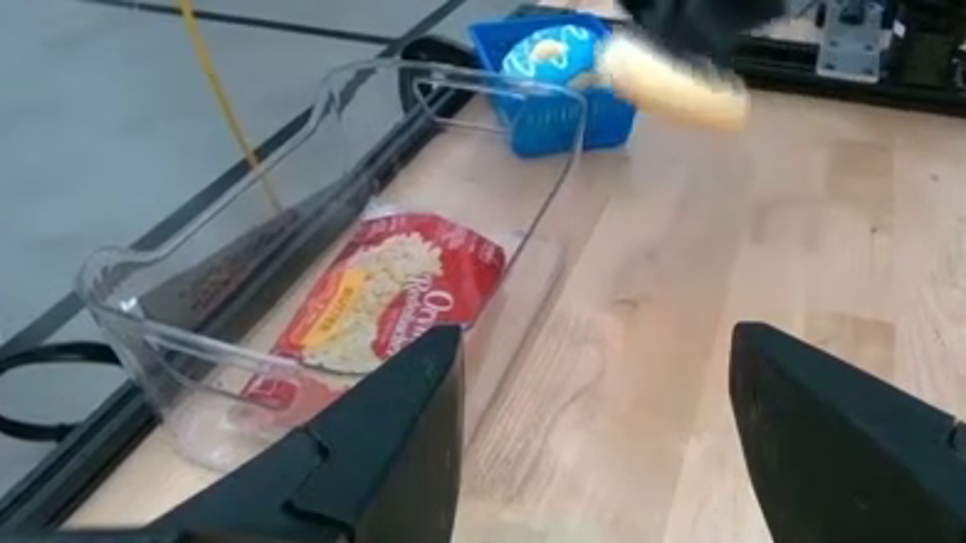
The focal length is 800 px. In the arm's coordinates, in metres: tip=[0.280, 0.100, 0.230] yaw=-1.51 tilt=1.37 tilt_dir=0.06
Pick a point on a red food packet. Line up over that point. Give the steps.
Red food packet: pixel (411, 275)
Spot straight below the gripper: below the image
Error right in the image ~ -0.078 m
Error up in the image ~ 0.286 m
Image right, in the arm's axes = (cos(yaw), sin(yaw)) = (cos(-1.51), sin(-1.51)) = (0.061, -0.998)
Image up, in the arm's axes = (-sin(yaw), cos(yaw)) = (0.998, 0.061)
Move = error right * image right + error up * image up = -0.078 * (0.061, -0.998) + 0.286 * (0.998, 0.061) = (0.281, 0.095) m
Goal = tip + move = (0.280, 0.100) + (0.281, 0.095) = (0.561, 0.195) m
Length of the move = sqrt(0.281**2 + 0.095**2) = 0.297 m
Already lined up (within 0.02 m)? 0.297 >= 0.02, so no
